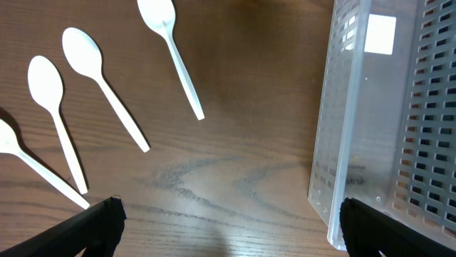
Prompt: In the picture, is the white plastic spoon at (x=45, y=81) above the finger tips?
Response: yes

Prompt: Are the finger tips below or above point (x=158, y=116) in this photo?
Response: below

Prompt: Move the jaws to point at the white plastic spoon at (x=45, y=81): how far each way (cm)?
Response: left: 21.5 cm, then up: 0.5 cm

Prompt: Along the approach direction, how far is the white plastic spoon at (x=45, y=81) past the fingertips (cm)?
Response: 19.3 cm

